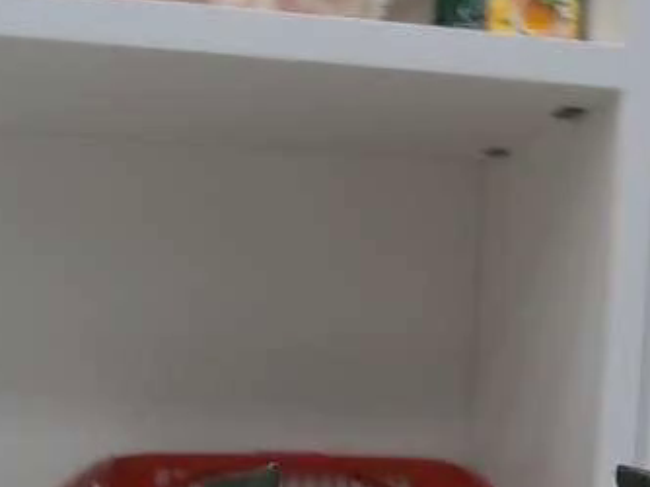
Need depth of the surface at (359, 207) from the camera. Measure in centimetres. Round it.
54 centimetres
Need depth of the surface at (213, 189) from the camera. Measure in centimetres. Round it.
53 centimetres
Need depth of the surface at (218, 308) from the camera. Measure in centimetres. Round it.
53 centimetres
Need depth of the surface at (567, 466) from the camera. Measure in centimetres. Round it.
34 centimetres
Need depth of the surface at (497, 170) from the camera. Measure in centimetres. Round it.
50 centimetres
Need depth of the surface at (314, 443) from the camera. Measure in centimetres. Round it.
53 centimetres
